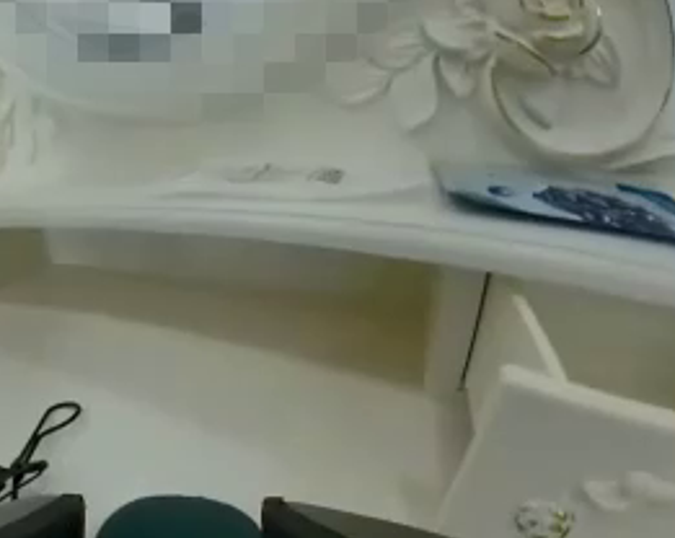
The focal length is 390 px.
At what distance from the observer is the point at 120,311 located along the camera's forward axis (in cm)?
24.7

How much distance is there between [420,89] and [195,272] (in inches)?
8.26

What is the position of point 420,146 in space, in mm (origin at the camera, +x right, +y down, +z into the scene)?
(52, -73, 247)

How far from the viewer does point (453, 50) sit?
0.733ft

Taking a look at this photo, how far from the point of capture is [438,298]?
0.185m

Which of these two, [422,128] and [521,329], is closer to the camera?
[521,329]

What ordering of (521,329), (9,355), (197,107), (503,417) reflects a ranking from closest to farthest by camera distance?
(503,417)
(521,329)
(9,355)
(197,107)

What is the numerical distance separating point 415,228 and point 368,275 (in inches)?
5.49

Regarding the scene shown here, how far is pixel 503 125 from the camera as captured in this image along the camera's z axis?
0.762 feet

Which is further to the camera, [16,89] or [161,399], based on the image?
[16,89]

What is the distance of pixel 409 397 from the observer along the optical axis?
0.195 m

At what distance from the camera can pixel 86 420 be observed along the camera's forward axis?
0.148 meters

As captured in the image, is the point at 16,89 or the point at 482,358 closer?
the point at 482,358

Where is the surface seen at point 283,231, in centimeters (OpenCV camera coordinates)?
(-2.1, -1.5, 15.4)

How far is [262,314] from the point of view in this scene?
25.8 centimetres

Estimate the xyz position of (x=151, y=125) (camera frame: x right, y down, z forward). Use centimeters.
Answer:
(-13.3, -11.3, 26.4)

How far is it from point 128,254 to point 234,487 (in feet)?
0.826

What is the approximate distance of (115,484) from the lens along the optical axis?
0.393 feet

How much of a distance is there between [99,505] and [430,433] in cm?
14.2

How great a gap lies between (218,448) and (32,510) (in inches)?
3.78

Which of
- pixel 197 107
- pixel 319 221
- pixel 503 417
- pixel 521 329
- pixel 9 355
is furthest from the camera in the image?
pixel 197 107

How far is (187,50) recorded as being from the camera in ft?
0.766

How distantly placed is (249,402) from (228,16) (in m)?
0.232
